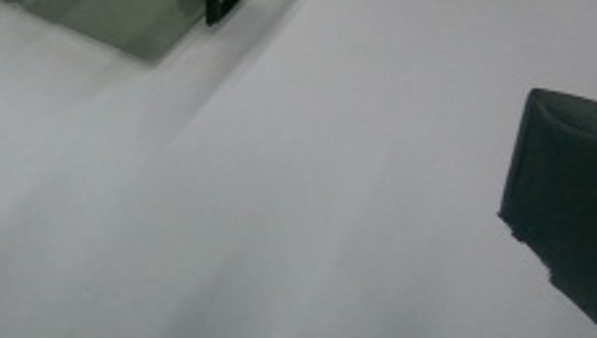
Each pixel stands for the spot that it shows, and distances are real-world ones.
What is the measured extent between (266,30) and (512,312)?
0.381ft

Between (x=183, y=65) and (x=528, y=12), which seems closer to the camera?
(x=183, y=65)

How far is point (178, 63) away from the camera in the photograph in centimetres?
18.8

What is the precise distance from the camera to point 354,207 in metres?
0.16

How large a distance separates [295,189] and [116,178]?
4.9 centimetres

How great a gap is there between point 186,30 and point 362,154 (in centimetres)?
7.2

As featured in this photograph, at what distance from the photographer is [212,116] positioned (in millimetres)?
174

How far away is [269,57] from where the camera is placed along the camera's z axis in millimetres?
193

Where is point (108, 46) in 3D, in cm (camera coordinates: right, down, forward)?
(-6.5, -4.2, 18.9)

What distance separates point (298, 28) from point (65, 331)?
12.7 centimetres

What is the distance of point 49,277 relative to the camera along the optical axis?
0.14 meters

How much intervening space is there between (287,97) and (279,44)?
2.6 cm

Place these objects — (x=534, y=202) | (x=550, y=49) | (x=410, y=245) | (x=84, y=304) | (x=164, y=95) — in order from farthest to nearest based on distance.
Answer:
(x=550, y=49), (x=164, y=95), (x=410, y=245), (x=84, y=304), (x=534, y=202)

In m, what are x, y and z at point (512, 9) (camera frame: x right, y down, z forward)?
(0.076, -0.058, 0.222)

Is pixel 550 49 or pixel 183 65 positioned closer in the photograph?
pixel 183 65

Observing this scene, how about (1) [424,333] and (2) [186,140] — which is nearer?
(1) [424,333]

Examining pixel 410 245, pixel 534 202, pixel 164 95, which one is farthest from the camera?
pixel 164 95

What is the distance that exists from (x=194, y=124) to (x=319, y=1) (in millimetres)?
76

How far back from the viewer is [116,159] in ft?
0.53

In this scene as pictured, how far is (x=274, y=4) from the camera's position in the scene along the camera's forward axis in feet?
0.70

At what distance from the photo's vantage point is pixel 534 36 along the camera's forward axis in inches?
8.35

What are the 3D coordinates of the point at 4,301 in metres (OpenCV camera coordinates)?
(-0.070, 0.032, 0.130)

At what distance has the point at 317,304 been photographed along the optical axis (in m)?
0.14
